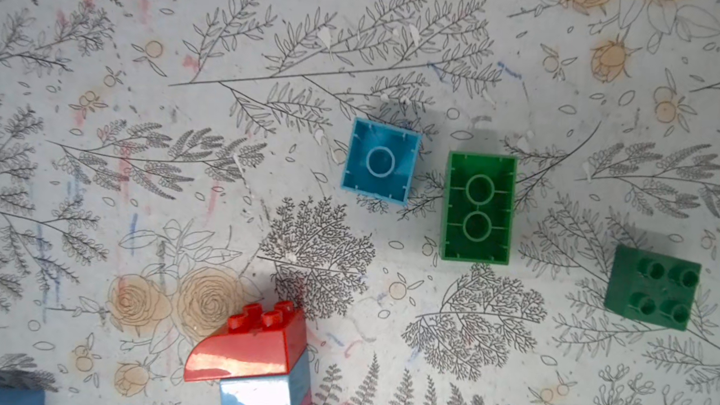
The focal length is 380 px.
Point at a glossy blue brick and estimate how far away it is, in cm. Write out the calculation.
Location: (381, 157)
Endpoints: (348, 154), (413, 168)
Apparent size = sqrt((413 - 348)^2 + (168 - 154)^2) = 66 px
True size ≈ 3.1 cm
Distance from the camera = focal length * true size / apparent size = 380 * 3.1 / 66 = 17.8 cm
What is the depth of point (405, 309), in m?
0.201
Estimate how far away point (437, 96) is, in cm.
19.6
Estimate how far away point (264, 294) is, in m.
0.201
